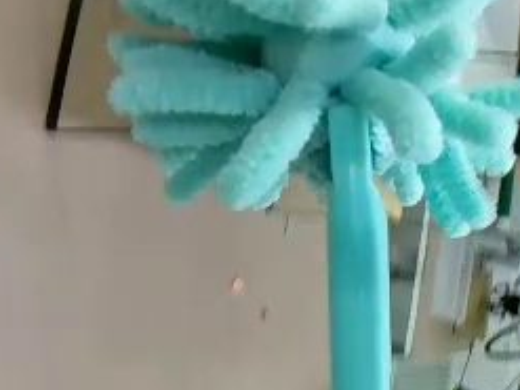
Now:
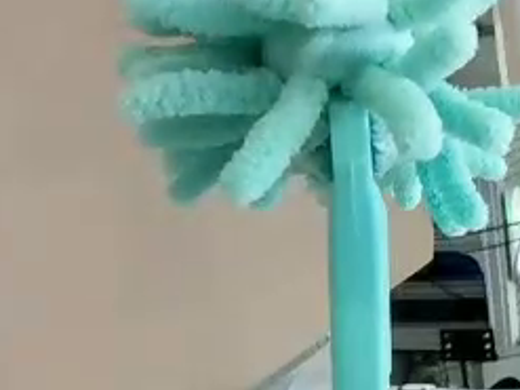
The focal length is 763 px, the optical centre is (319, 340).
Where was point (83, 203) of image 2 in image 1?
[151, 378]
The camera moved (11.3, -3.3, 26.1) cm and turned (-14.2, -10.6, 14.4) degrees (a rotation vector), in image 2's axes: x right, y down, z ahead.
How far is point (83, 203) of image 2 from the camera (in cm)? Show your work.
Match in image 1: (151, 378)
Lens distortion: too large to triangulate
Depth ~ 46.1 cm
